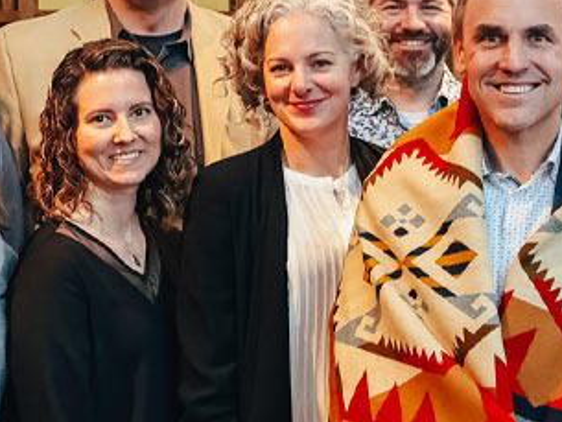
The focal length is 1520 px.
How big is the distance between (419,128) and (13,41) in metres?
1.12

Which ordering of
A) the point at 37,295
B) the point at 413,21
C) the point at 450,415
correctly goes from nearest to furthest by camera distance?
1. the point at 450,415
2. the point at 37,295
3. the point at 413,21

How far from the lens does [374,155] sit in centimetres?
257

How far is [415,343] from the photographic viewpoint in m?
2.14

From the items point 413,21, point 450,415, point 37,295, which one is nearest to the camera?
point 450,415

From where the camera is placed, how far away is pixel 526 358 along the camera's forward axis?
2139 millimetres

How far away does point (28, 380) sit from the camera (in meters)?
2.46

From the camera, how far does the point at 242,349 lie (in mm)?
2424

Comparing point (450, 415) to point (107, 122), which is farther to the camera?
point (107, 122)

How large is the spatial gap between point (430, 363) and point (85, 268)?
655 millimetres

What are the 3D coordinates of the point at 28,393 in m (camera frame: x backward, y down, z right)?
(-2.47, 0.29, -0.40)

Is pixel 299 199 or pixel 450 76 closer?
pixel 299 199

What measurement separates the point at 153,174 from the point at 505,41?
74 centimetres

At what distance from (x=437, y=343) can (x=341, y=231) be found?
1.20ft

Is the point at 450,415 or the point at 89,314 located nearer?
the point at 450,415

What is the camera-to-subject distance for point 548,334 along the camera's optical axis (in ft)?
6.99

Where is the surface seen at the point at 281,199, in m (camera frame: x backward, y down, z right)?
(-2.45, -0.02, 0.00)

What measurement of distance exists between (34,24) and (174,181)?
2.28ft

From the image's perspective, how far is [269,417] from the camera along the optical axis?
2373mm

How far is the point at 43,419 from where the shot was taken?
96.2 inches

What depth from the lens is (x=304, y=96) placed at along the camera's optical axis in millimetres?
2459

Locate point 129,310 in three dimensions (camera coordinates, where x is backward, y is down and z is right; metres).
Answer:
(-2.51, 0.16, -0.24)

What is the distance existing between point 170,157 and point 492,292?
0.75m
